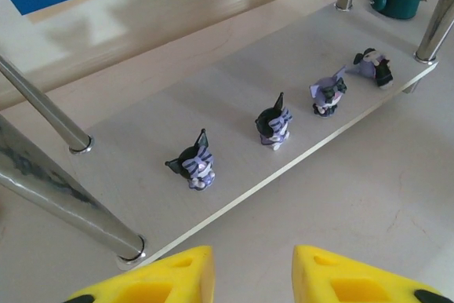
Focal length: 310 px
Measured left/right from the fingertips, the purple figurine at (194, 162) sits 56 millimetres left.
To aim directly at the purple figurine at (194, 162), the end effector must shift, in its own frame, down.
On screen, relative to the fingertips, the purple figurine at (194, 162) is higher.
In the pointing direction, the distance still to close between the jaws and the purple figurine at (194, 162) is 198 millimetres.
